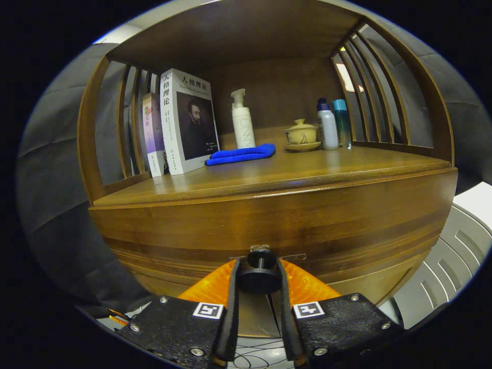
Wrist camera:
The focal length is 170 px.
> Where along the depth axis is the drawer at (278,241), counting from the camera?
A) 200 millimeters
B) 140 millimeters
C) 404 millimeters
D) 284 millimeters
B) 140 millimeters
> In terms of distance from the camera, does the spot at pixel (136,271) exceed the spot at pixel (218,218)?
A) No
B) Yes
B) Yes
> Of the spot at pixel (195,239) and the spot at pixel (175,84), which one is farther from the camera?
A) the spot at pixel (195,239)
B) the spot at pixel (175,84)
B) the spot at pixel (175,84)
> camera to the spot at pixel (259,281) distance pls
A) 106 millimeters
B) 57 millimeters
A) 106 millimeters
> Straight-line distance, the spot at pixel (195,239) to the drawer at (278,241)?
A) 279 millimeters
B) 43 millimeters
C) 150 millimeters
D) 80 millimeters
D) 80 millimeters
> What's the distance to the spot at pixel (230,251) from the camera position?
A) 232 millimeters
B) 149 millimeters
B) 149 millimeters
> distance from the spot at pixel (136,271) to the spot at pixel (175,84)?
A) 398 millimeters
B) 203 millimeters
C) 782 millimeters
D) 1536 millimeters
A) 398 millimeters
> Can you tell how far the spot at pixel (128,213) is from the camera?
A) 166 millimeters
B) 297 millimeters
A) 166 millimeters
